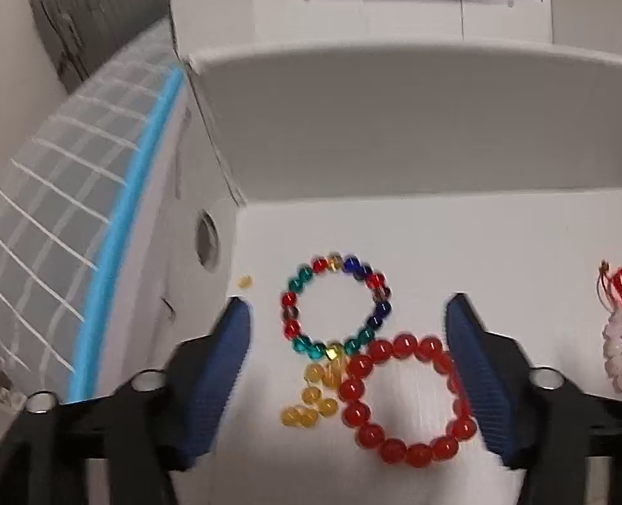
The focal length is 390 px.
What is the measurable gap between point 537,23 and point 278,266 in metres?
0.396

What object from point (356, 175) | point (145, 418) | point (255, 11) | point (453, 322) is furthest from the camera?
point (255, 11)

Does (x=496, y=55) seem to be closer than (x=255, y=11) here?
Yes

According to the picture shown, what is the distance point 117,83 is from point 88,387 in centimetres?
40.0

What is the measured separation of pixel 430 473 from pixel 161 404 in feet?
0.519

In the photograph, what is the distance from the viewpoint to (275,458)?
18.9 centimetres

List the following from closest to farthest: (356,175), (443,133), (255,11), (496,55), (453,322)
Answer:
(453,322) < (496,55) < (443,133) < (356,175) < (255,11)

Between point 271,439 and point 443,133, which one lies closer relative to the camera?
point 271,439

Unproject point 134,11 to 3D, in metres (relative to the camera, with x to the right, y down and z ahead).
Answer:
(-0.315, -0.397, 0.529)

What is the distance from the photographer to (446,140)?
0.224 meters

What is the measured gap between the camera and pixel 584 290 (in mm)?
213

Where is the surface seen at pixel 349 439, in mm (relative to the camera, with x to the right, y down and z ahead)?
(18, 99, 190)

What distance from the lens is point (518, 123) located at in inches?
8.16

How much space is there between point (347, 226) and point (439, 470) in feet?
0.537

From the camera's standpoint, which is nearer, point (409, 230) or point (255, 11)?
point (409, 230)

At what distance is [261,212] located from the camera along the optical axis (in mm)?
274

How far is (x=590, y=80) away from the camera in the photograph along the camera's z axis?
0.173m

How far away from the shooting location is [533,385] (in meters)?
0.070

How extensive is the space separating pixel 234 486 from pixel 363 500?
6.8 centimetres

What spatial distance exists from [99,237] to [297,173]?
0.163m

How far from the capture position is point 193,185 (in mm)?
201

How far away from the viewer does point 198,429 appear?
78 mm

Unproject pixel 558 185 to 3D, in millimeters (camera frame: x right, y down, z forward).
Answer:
(187, -47, 252)
